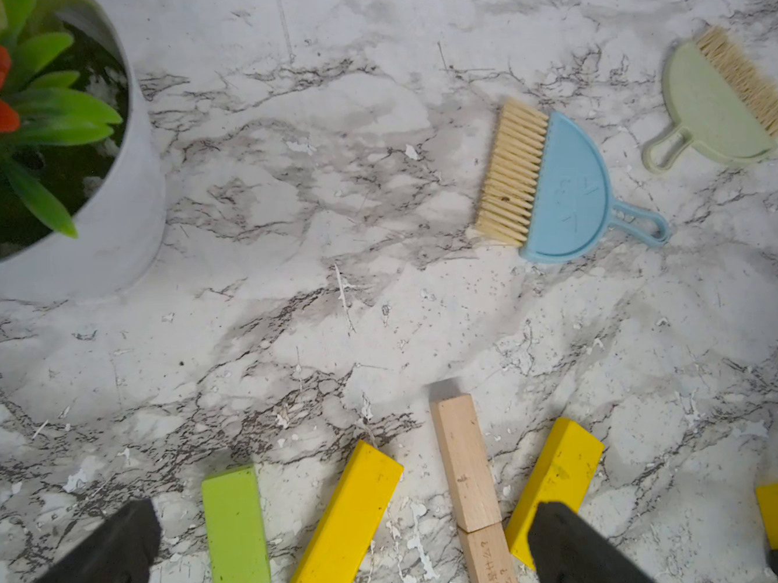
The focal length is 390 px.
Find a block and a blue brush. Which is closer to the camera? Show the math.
Block: pixel (321, 581), depth: about 22.3 cm
Blue brush: pixel (547, 202), depth: about 30.5 cm
Comparison: 22.3 < 30.5
Closer to the camera: block
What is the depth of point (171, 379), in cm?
24.4
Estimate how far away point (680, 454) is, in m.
0.293
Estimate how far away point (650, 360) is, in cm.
30.3
